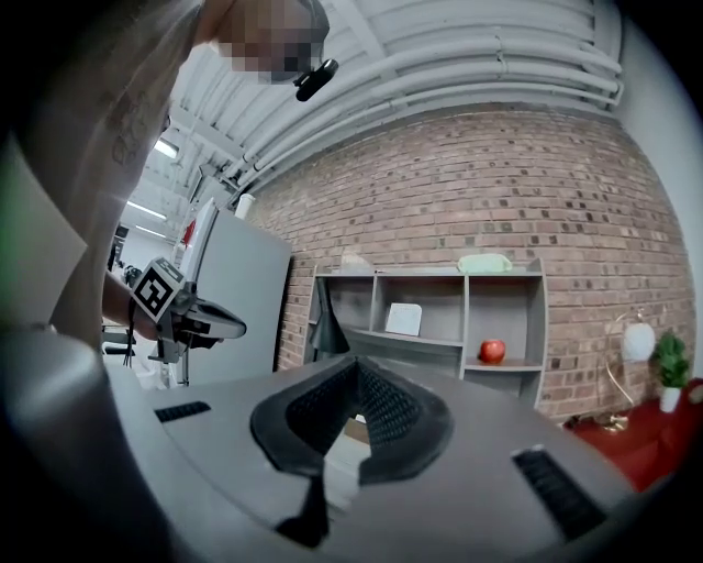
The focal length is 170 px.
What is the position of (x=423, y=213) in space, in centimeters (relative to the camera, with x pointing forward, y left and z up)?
(71.0, -31.6, 29.4)

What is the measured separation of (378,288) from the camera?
610 millimetres

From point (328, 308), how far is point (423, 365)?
42.2cm

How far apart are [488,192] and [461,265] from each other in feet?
1.391

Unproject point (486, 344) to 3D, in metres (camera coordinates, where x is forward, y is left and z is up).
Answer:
(0.414, -0.405, -0.211)

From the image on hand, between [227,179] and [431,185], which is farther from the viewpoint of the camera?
[227,179]

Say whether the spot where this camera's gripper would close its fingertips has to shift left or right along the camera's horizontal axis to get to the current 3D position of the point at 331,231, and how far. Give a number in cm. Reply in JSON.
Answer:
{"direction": "left", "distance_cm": 14.2}

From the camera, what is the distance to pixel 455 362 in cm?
50.7

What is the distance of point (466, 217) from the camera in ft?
1.984

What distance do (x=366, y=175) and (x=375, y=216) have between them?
0.345m

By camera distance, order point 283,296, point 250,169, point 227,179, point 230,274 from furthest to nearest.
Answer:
point 227,179
point 250,169
point 283,296
point 230,274

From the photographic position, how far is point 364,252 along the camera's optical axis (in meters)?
0.828

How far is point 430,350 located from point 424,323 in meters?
0.103

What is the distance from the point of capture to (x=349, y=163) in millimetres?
1078

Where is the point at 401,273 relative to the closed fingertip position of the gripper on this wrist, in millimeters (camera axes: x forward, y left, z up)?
(448, -164, 66)

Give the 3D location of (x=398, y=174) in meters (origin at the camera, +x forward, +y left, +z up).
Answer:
(0.836, -0.242, 0.583)

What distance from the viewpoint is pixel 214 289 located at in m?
0.630

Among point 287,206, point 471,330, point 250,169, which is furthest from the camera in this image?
point 250,169

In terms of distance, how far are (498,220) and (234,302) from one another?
1.254m

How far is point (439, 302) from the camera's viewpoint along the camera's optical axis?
0.588m

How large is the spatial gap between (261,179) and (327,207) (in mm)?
1824

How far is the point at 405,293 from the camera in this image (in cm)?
66.4

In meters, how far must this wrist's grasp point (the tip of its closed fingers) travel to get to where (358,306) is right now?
0.656

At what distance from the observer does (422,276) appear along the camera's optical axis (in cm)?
52.6

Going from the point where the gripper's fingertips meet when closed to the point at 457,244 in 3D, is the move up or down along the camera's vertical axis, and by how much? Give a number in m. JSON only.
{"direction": "up", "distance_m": 0.185}

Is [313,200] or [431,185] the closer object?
[431,185]

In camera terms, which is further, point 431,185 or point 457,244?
point 431,185
